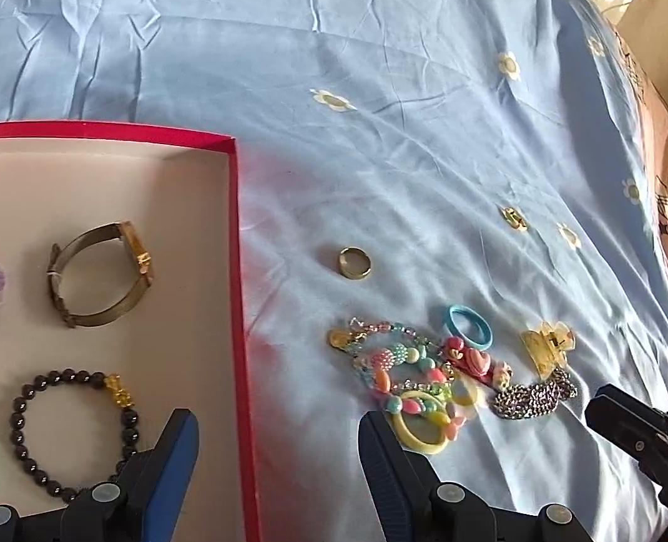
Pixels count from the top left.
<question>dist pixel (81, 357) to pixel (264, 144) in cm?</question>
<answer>20.7 cm</answer>
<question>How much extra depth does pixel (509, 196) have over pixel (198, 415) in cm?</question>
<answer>25.8 cm</answer>
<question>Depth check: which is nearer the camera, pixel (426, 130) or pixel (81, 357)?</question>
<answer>pixel (81, 357)</answer>
